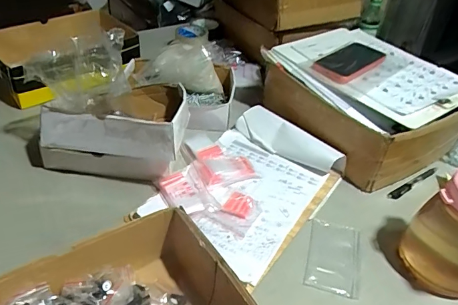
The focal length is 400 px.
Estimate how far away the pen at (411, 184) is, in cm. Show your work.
Edge pixels: (388, 198), (436, 168)
Real span parallel to the image plane ≈ 10.3 cm
Apparent span = sqrt((436 - 388)^2 + (198 - 168)^2) = 57 px
Distance = focal length * real span / apparent span = 400 * 10.3 / 57 = 72.3 cm
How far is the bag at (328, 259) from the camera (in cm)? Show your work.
Edge pixels: (332, 224), (332, 293)
Real span parallel to the image plane ≈ 10.2 cm
Apparent span = 293 - 224 = 69 px
Distance = focal length * real span / apparent span = 400 * 10.2 / 69 = 59.1 cm
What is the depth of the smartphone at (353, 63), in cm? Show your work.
Edge pixels: (311, 67), (385, 54)
Real span parallel to the image plane ≈ 14.6 cm
Apparent span = sqrt((385 - 311)^2 + (67 - 54)^2) = 75 px
Distance = focal length * real span / apparent span = 400 * 14.6 / 75 = 77.9 cm
